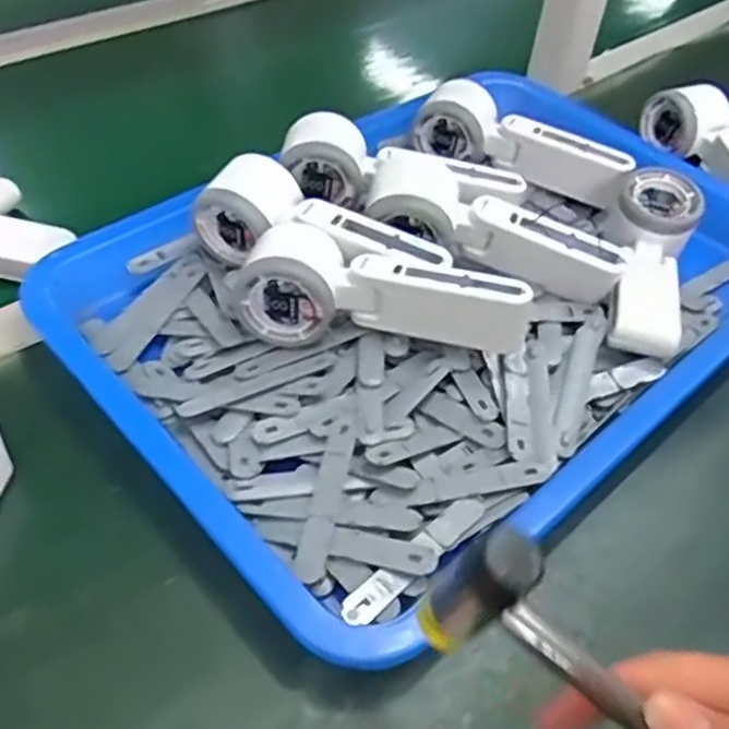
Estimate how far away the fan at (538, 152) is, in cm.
58.5
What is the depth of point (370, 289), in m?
0.418
